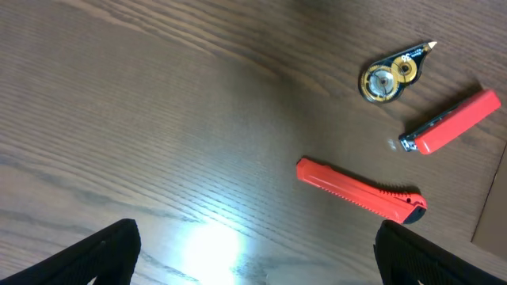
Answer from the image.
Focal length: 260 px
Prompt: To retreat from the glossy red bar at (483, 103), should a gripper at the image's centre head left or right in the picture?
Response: Left

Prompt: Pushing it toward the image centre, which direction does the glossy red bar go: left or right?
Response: Left

